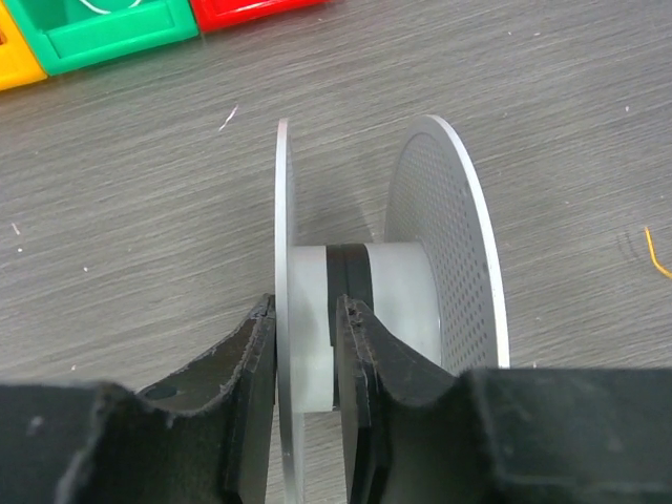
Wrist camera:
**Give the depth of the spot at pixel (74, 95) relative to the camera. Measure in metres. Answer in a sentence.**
The spot at pixel (74, 95) lies at roughly 0.364 metres from the camera.

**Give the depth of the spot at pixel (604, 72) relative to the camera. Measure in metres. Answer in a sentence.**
The spot at pixel (604, 72) lies at roughly 0.361 metres from the camera.

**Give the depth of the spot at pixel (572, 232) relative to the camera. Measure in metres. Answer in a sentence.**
The spot at pixel (572, 232) lies at roughly 0.337 metres from the camera.

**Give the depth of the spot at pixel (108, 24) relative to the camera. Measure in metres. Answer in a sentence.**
The spot at pixel (108, 24) lies at roughly 0.326 metres from the camera.

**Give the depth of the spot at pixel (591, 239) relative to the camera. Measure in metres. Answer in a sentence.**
The spot at pixel (591, 239) lies at roughly 0.336 metres from the camera.

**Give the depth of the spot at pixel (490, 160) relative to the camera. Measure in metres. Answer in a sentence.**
The spot at pixel (490, 160) lies at roughly 0.349 metres from the camera.

